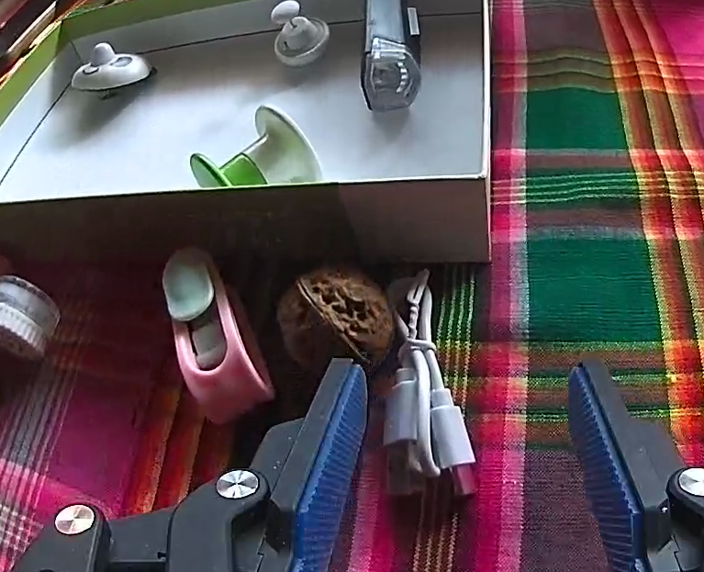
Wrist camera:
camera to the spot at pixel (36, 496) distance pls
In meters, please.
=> 0.150 m
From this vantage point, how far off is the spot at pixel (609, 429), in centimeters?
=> 8.8 cm
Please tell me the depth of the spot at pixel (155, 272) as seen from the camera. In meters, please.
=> 0.188 m
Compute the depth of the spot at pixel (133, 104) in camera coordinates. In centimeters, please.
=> 25.6 cm
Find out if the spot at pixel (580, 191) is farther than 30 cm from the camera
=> No
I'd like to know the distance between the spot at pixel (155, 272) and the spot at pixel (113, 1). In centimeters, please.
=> 29.9 cm
